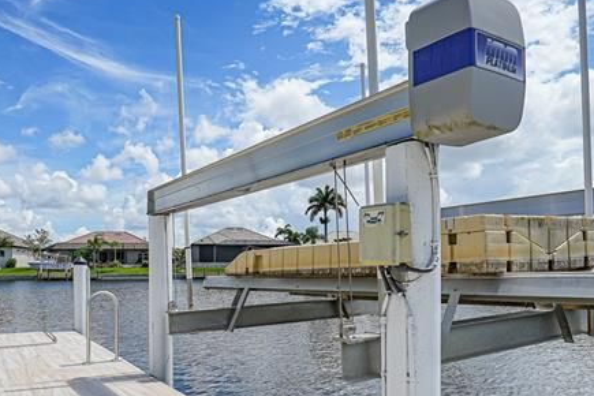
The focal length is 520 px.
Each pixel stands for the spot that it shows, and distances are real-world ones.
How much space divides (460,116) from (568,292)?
1.93m

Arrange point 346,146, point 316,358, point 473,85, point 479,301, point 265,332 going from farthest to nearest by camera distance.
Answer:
point 265,332 > point 316,358 > point 479,301 > point 346,146 > point 473,85

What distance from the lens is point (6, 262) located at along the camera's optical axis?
57.8 m

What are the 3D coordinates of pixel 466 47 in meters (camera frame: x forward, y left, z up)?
(2.51, -0.73, 0.64)

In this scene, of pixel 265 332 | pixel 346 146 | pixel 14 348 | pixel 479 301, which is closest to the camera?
pixel 346 146

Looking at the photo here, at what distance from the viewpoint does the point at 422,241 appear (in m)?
2.84

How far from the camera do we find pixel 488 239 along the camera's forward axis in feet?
13.6

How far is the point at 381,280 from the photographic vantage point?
2.94 meters

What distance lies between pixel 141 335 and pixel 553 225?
9868 millimetres

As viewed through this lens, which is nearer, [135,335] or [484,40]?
[484,40]

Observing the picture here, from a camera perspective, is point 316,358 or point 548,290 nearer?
point 548,290

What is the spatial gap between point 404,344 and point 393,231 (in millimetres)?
622

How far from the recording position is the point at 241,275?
6.92 metres

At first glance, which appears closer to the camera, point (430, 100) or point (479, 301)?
point (430, 100)

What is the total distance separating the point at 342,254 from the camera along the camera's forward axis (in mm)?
5073

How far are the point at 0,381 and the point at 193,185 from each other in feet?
10.2

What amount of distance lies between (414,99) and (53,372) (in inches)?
210

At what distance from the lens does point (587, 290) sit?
3588 millimetres

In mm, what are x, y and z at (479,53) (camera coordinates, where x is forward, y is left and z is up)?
(2519, -798, 610)

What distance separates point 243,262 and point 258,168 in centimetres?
290

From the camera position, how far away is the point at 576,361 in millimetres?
10296

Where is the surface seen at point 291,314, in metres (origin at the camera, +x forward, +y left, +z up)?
(6.65, 0.09, -1.56)

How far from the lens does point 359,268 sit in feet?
16.9
